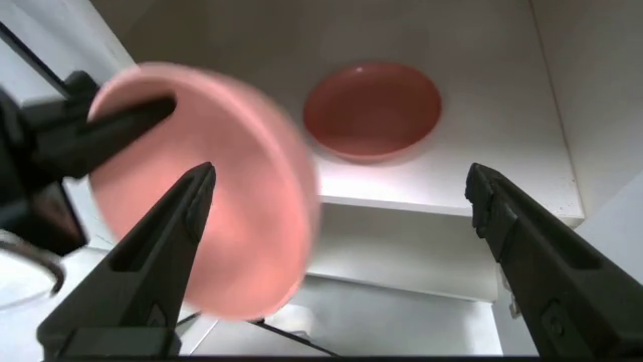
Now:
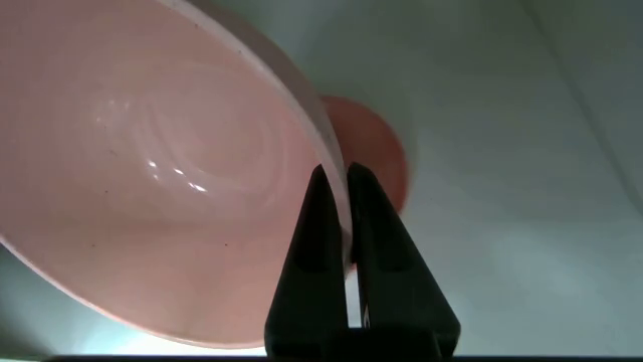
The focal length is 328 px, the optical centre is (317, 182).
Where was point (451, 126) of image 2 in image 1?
[467, 88]
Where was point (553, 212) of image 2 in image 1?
[511, 133]
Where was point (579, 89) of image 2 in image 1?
[542, 78]
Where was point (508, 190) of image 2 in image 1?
[491, 120]
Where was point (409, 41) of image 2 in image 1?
[450, 38]
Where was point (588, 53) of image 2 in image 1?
[551, 59]
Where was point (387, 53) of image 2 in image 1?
[435, 43]
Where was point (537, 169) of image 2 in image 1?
[508, 112]
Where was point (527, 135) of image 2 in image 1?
[508, 96]
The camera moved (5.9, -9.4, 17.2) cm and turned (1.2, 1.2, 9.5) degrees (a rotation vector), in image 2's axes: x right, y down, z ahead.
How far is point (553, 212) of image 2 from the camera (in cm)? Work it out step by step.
Match in image 1: (511, 133)
Lens distortion: small
Corrected for the turn = (511, 133) rotated by (-1.2, -1.2, -9.5) degrees = (491, 110)
Shift in y = 110 - 212 = -102 px
Pixels from centre = 110 - 182 = -72 px
Depth = (focal length × move down - pixels from centre × move ahead) / shift = (328 × (-9.4) - (-72) × 17.2) / (-102) = (-3083.2 - (-1238.4)) / (-102) = -1844.8 / (-102) = 18.1 cm
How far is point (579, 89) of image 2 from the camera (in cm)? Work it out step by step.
Match in image 1: (542, 78)
Lens distortion: small
Corrected for the turn = (542, 78) rotated by (-1.2, -1.2, -9.5) degrees = (511, 53)
Shift in x = 511 - 579 = -68 px
Pixels from centre = 511 - 317 = 194 px
Depth = (focal length × move right - pixels from centre × move ahead) / shift = (328 × 5.9 - 194 × 17.2) / (-68) = (1935.2 - 3336.8) / (-68) = -1401.6 / (-68) = 20.6 cm
